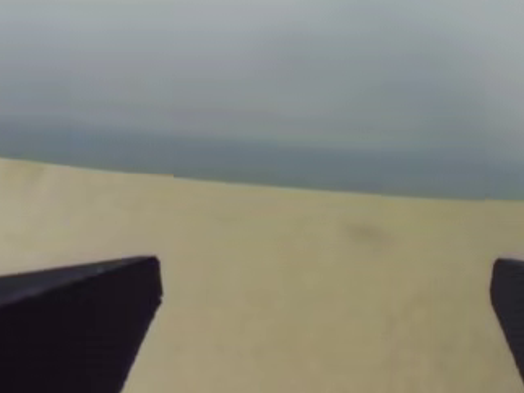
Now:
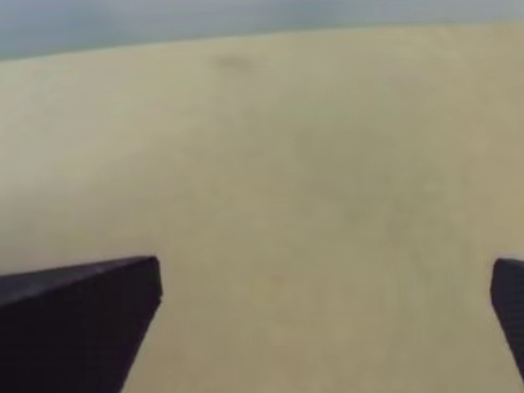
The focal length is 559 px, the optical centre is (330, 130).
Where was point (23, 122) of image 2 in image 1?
hidden
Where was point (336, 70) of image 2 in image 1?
[478, 257]
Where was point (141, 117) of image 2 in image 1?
[268, 290]
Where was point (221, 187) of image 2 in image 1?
out of view
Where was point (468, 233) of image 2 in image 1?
out of view
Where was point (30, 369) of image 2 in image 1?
on the gripper
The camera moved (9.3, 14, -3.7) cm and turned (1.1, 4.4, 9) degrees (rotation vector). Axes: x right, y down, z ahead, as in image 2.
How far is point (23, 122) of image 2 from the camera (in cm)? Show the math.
Same point in image 1: hidden, so can't triangulate
Estimated depth ≈ 41.4 cm
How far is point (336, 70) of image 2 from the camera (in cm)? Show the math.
Same point in image 1: (478, 257)
Lens distortion: too large to triangulate
Estimated depth ≈ 46.0 cm
